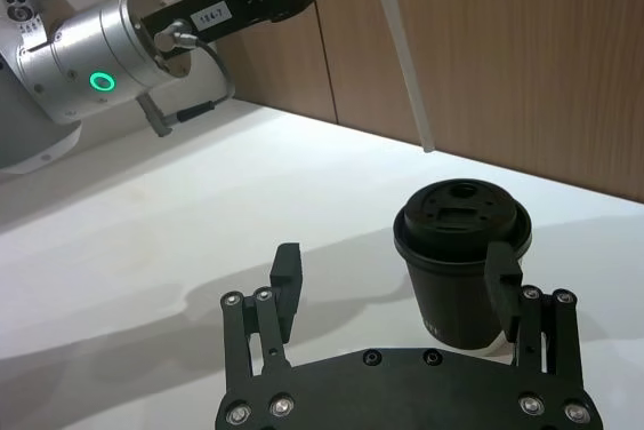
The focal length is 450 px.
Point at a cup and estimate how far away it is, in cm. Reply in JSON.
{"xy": [463, 247], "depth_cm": 26.4}
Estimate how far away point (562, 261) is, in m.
0.38
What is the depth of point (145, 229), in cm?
53.9
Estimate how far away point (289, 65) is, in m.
0.78
